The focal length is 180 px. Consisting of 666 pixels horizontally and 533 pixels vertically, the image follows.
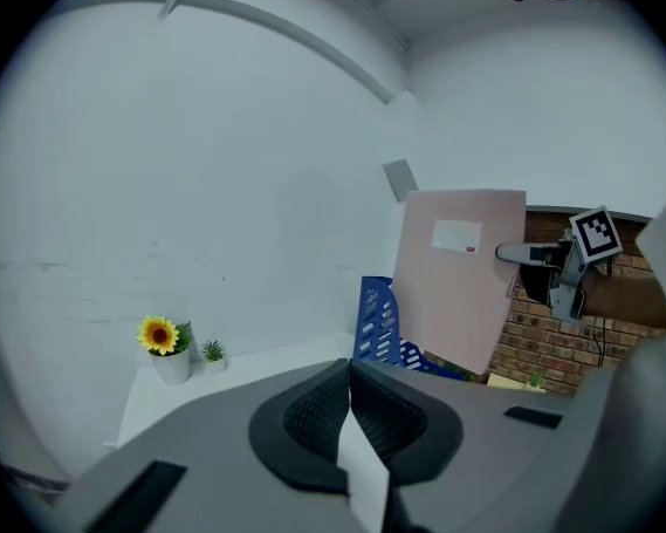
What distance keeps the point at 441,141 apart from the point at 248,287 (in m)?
1.189

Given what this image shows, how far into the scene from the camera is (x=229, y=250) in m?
0.482

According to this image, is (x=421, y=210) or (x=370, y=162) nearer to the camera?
(x=421, y=210)

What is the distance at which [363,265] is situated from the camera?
81.8cm

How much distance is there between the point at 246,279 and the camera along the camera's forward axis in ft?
1.698

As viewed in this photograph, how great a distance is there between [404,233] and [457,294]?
0.169 m

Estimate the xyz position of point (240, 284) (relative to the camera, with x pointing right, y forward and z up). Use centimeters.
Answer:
(-28.2, 50.7, -5.2)

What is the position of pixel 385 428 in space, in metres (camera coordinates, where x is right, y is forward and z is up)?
(0.025, 0.065, -0.079)

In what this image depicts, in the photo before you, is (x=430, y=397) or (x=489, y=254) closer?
(x=430, y=397)

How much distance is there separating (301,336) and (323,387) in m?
0.612

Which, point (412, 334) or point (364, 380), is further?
point (412, 334)

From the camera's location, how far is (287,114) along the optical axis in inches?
20.80

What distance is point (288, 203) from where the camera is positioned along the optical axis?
1.898 feet

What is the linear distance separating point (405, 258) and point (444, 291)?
10.8cm

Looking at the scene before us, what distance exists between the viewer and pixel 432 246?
0.318 m

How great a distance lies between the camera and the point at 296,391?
67mm

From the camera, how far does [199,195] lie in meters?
0.414

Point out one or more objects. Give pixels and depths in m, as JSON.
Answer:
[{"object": "holder", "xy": [376, 322], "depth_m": 0.373}, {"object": "folder", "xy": [461, 277], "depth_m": 0.271}]
